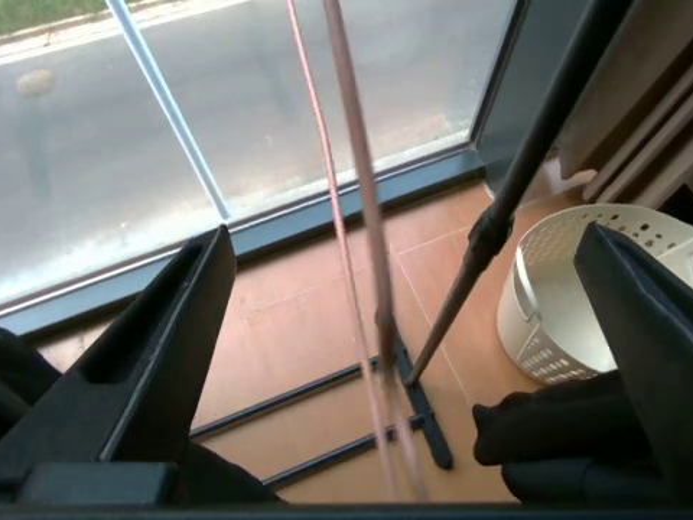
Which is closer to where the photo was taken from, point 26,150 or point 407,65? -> point 26,150
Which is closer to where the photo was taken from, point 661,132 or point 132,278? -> point 661,132
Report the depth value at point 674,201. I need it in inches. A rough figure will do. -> 47
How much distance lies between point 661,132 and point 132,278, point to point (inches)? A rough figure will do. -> 52
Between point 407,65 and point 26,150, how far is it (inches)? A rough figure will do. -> 31
